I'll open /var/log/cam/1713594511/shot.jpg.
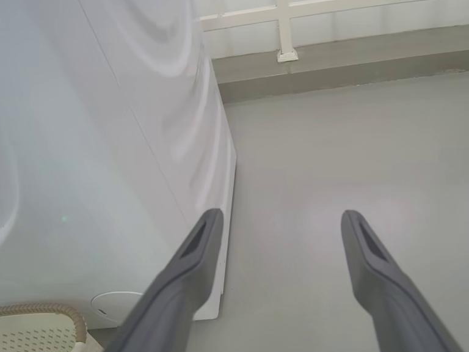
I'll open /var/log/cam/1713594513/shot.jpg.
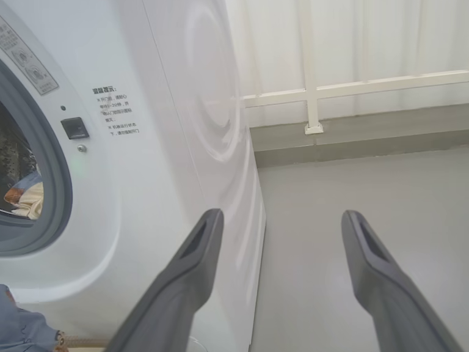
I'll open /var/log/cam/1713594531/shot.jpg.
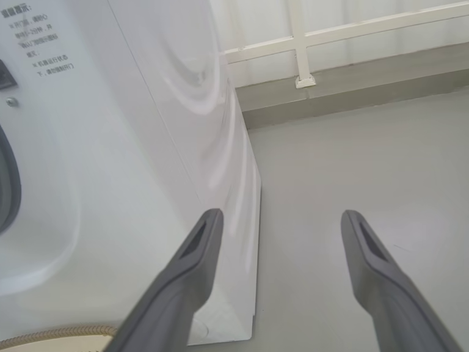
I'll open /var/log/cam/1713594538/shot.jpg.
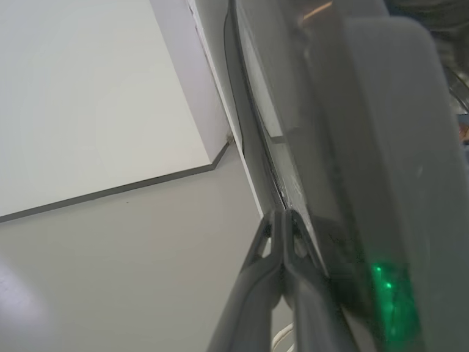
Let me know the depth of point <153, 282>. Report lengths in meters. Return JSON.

{"answer_m": 1.020}

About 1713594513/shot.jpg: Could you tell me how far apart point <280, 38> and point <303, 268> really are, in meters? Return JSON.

{"answer_m": 0.892}

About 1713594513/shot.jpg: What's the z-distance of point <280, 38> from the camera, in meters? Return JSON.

{"answer_m": 1.178}

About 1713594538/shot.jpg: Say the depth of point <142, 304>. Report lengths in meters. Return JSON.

{"answer_m": 0.939}

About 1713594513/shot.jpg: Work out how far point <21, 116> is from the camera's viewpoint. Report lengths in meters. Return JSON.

{"answer_m": 0.342}

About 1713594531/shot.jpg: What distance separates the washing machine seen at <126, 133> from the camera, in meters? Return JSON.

{"answer_m": 0.263}

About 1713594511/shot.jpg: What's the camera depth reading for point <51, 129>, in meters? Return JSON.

{"answer_m": 0.253}

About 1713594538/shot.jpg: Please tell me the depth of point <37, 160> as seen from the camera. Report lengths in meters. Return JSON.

{"answer_m": 1.835}

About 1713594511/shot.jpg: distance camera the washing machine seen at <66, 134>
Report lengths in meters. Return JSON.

{"answer_m": 0.255}

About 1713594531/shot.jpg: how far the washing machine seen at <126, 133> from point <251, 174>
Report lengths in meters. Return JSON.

{"answer_m": 0.482}

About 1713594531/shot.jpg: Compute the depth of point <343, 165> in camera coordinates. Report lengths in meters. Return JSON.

{"answer_m": 0.812}

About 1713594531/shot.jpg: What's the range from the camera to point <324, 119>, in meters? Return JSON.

{"answer_m": 1.055}

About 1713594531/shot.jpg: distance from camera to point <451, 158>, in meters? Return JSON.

{"answer_m": 0.707}

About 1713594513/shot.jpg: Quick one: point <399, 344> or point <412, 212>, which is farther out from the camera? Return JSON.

{"answer": "point <412, 212>"}

